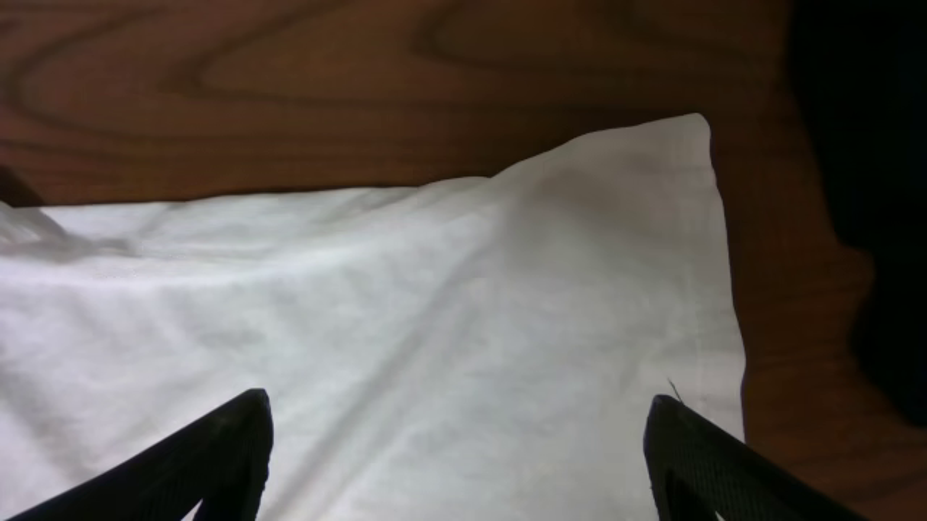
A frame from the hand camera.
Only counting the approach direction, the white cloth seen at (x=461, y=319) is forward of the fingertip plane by 12 centimetres.
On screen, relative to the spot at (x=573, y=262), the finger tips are lower.
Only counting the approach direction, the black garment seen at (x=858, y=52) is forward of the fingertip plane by 14 centimetres.
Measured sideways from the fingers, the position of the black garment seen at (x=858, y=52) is 17 centimetres to the right.
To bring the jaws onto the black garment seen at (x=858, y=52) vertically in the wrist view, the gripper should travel 7 centimetres up.
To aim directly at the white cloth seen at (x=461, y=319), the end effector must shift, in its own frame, down.
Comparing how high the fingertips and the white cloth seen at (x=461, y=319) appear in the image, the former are lower.
